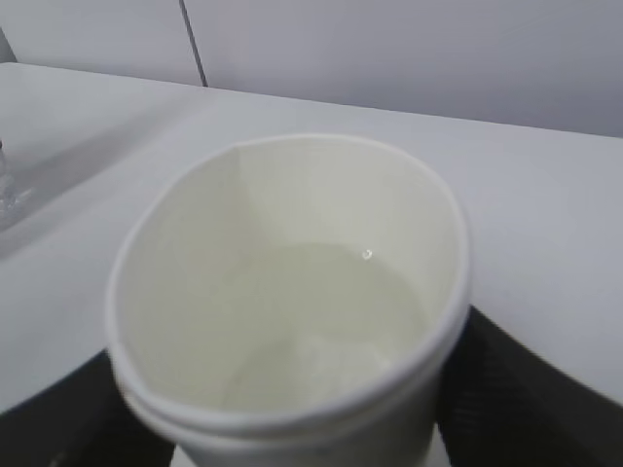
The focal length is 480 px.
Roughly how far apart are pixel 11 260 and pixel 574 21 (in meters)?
0.348

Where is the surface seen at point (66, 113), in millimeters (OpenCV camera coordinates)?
(-239, -99, 465)

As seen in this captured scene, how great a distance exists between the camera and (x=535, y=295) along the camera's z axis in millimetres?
182

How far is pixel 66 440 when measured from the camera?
6.3 centimetres

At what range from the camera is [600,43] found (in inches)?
10.83

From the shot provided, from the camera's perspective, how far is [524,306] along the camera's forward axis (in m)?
0.179

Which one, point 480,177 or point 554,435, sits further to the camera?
point 480,177

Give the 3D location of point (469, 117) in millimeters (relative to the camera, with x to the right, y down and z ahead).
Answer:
(112, -71, 345)

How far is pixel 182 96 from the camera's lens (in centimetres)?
44.5

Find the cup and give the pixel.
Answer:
(293, 291)

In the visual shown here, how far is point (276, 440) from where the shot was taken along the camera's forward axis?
0.219 feet

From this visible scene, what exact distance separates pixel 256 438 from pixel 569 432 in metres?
0.042

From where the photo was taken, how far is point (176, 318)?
0.344 feet

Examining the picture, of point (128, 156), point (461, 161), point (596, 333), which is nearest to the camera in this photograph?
point (596, 333)

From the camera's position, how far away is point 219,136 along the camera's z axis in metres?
0.359

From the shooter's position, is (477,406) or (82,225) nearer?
(477,406)

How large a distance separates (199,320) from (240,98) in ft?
1.065

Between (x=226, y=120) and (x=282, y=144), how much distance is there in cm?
27.6
